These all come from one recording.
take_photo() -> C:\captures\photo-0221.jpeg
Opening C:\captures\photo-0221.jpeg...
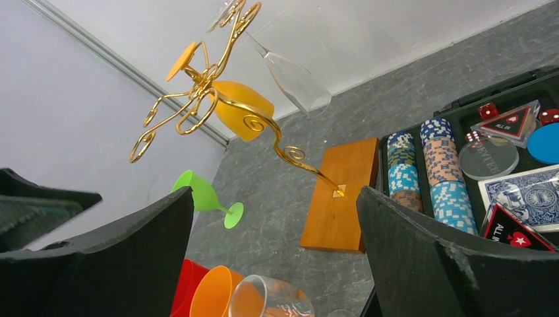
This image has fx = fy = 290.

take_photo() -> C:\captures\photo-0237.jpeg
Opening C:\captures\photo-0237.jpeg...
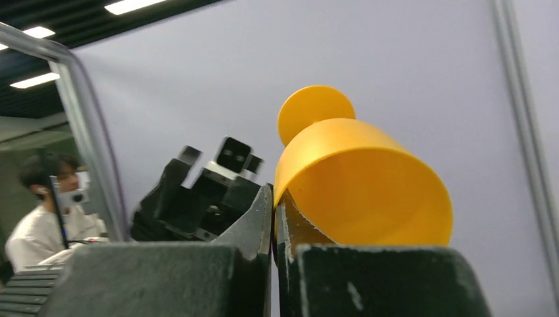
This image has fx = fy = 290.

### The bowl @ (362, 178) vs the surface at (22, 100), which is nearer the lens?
bowl @ (362, 178)

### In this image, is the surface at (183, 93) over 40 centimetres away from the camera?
yep

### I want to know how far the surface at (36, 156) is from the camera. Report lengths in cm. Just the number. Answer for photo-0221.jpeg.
70.5

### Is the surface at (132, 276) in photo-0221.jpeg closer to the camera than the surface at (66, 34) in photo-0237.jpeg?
yep

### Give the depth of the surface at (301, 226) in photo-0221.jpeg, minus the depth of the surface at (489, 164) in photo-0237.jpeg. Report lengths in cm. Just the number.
-11.9

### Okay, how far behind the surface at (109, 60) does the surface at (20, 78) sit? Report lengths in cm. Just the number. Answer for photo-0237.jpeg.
244.5

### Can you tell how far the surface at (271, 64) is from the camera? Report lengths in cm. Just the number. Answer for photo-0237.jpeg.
67.3

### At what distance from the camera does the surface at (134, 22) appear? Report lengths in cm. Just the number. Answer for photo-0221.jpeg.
75.4

